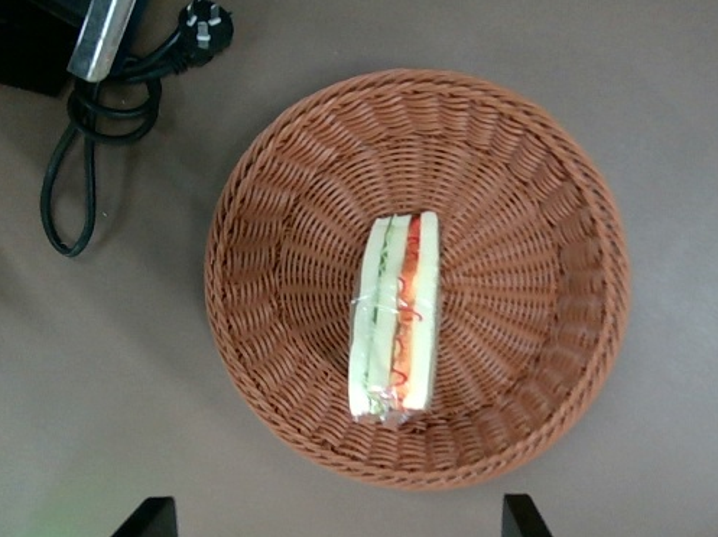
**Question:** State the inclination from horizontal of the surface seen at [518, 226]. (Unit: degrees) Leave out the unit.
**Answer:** 7

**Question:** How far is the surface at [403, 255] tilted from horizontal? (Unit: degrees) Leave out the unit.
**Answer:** 47

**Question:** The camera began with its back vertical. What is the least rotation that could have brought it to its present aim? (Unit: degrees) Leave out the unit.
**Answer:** 77

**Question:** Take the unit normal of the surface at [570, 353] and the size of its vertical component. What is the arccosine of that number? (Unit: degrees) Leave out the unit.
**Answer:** 62

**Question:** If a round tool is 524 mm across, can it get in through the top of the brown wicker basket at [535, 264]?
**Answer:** nope

